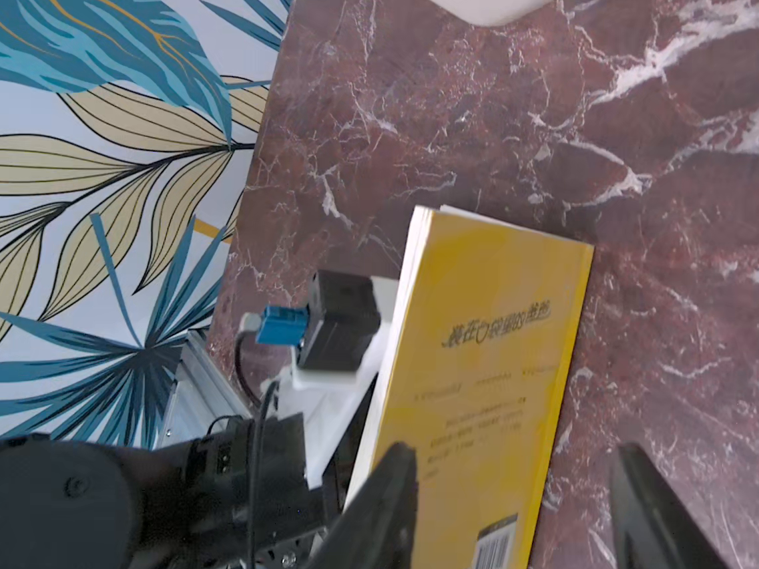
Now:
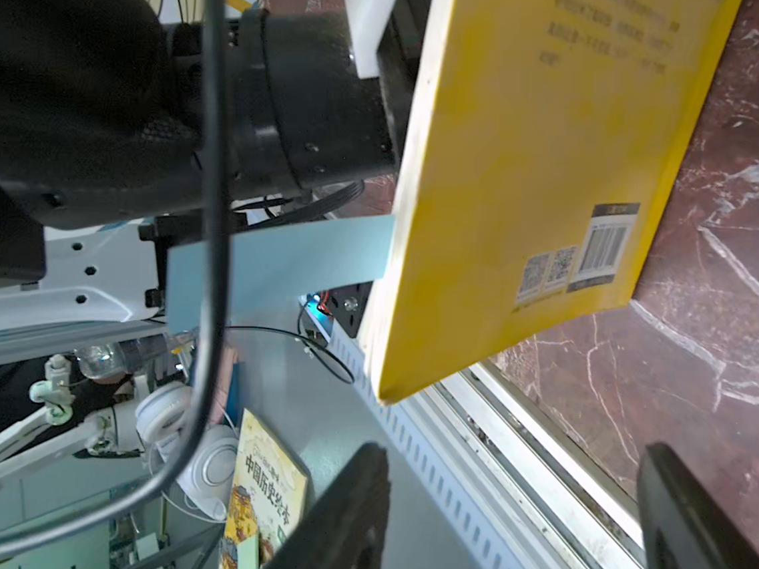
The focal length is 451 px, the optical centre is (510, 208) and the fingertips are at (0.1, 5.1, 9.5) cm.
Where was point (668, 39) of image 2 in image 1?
[519, 409]
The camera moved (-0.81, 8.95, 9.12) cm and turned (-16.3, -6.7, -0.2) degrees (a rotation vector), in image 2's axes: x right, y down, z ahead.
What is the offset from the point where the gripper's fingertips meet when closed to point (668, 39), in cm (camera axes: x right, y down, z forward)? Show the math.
Same point in image 1: (519, 409)
Lens distortion: small, but non-square pixels can throw off triangulation
Depth ~ 16.6 cm
Right of the camera ~ 5.8 cm
Down from the camera ~ -5.8 cm
From the fingertips = (right, down, depth) - fingertips = (5.8, -5.8, 16.6) - (0.1, 5.1, 9.5) = (5.7, -10.9, 7.1) cm
Between the fingers? no
